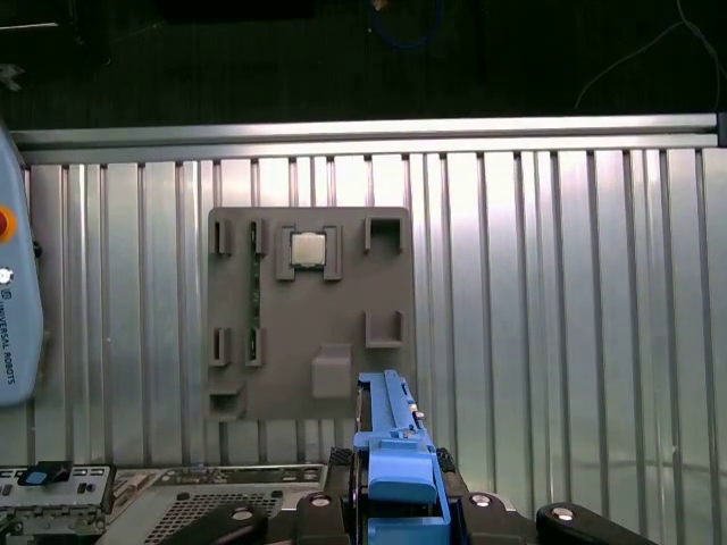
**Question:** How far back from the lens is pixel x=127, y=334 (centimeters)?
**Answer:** 46.2 cm.

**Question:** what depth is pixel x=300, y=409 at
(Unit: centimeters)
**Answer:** 45.8 cm.

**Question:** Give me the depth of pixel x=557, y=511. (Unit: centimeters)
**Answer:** 10.4 cm.

